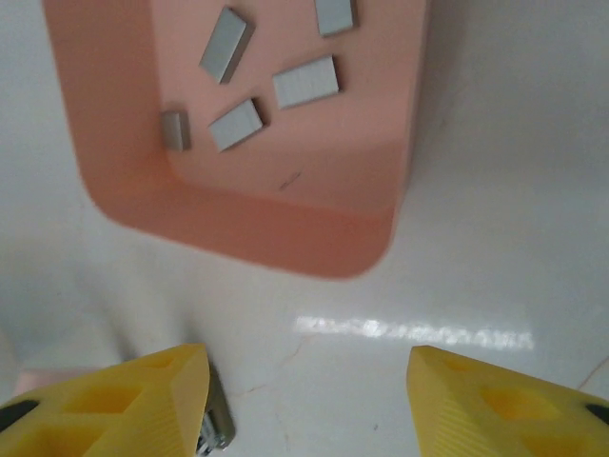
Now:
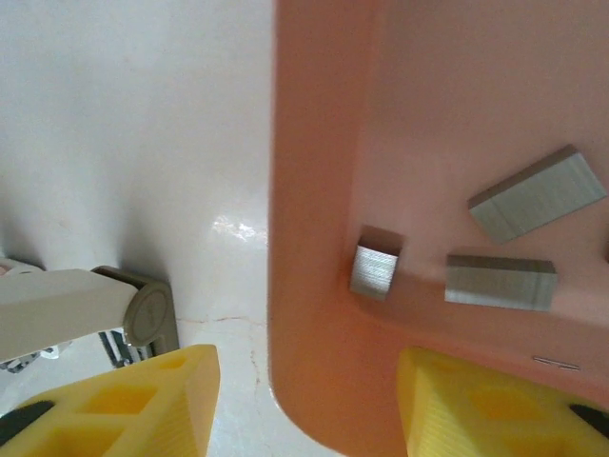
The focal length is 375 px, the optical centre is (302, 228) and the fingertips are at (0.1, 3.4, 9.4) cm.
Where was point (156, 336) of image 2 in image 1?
[212, 409]
